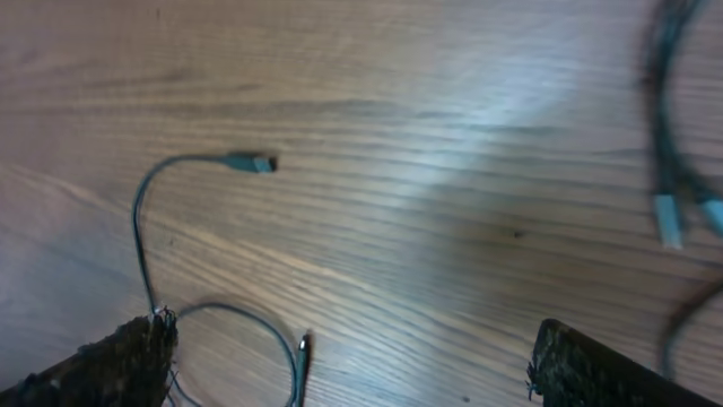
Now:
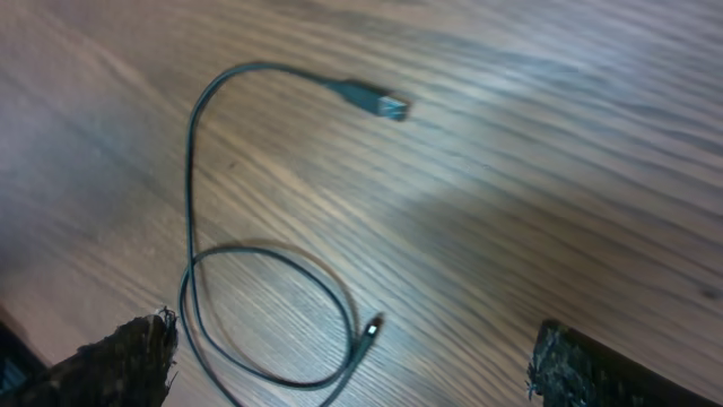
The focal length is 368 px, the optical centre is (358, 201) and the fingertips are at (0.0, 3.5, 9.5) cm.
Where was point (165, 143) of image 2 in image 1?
[119, 240]
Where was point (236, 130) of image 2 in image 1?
[167, 213]
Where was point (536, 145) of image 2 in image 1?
[366, 160]
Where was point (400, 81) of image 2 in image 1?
[265, 143]
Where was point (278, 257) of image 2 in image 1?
[221, 306]
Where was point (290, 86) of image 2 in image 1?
[196, 169]
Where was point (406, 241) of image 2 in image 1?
[307, 263]
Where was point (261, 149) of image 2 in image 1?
[188, 223]
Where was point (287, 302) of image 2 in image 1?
[238, 343]
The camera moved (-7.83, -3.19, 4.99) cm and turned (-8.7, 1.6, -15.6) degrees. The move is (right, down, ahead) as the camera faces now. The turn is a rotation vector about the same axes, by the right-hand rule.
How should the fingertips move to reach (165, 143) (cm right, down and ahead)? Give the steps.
Same point in image 1: (119, 240)
Lens distortion: small
With the camera's turn undone = (119, 240) rotated by (8.7, -1.6, 15.6) degrees = (108, 116)
Disparity in x = 108 - 165 = -57 px
Pixels from centre = 108 - 358 = -250 px
Depth = (focal length * move right - pixels from centre * move ahead) / disparity = (368 * (-7.83) - (-250) * 4.99) / (-57) = (-2881.44 - (-1247.5)) / (-57) = -1633.94 / (-57) = 28.7 cm
Right of the camera = (x - centre x) * depth / focal length = (165 - 358) * 28.7 / 368 = -15.1 cm
Down from the camera = (y - centre y) * depth / focal length = (143 - 201) * 28.7 / 368 = -4.5 cm
Offset = (right, down, depth) - fingertips = (-15.1, -4.5, 28.7) - (0.0, 3.5, 9.5) = (-15.1, -8.0, 19.2) cm
Between the fingers? no
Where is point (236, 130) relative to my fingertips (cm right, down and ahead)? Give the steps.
Same point in image 1: (167, 213)
Lens distortion: small
With the camera's turn undone = (167, 213) rotated by (8.7, -1.6, 15.6) degrees = (162, 102)
Disparity in x = 162 - 236 = -74 px
Pixels from centre = 162 - 358 = -196 px
Depth = (focal length * move right - pixels from centre * move ahead) / disparity = (368 * (-7.83) - (-196) * 4.99) / (-74) = (-2881.44 - (-978.04)) / (-74) = -1903.4 / (-74) = 25.7 cm
Right of the camera = (x - centre x) * depth / focal length = (236 - 358) * 25.7 / 368 = -8.5 cm
Down from the camera = (y - centre y) * depth / focal length = (130 - 201) * 25.7 / 368 = -5.0 cm
Offset = (right, down, depth) - fingertips = (-8.5, -5.0, 25.7) - (0.0, 3.5, 9.5) = (-8.5, -8.5, 16.2) cm
Between the fingers? no
